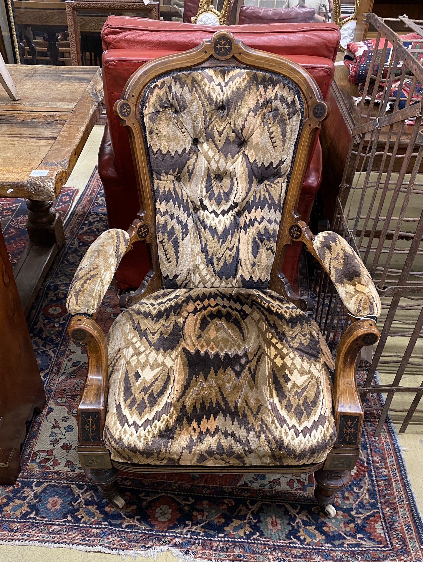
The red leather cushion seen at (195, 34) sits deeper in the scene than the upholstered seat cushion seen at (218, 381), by 0.31 meters.
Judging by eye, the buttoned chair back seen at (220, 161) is 1.81 meters from the camera.
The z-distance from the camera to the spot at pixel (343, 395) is 1.63 meters.
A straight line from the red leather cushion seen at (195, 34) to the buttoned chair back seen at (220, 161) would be 0.41 meters long.
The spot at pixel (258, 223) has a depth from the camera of 1.84 meters.
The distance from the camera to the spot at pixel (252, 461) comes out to 1.61 meters.
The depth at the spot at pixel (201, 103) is 1.74 meters.
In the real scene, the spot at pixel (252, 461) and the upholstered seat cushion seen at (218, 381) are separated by 0.19 meters, point to point.
